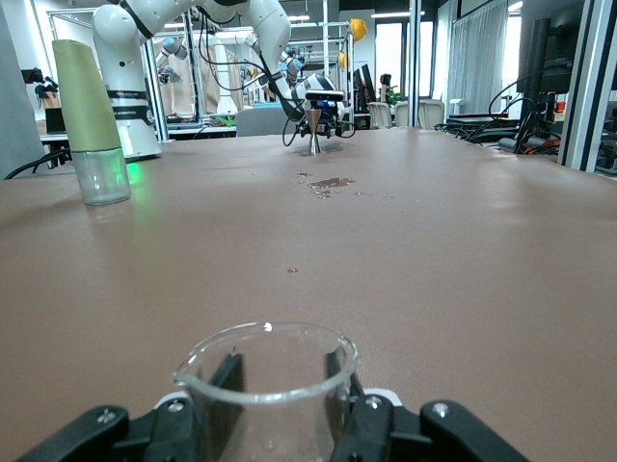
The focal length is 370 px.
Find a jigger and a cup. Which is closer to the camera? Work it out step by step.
Jigger: pixel (313, 115), depth ≈ 104.4 cm
Cup: pixel (266, 384), depth ≈ 15.5 cm
Compare the depths: 15.5 < 104.4
Closer: cup
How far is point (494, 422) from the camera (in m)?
0.16
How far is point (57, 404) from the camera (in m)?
0.19
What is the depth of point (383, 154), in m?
0.94
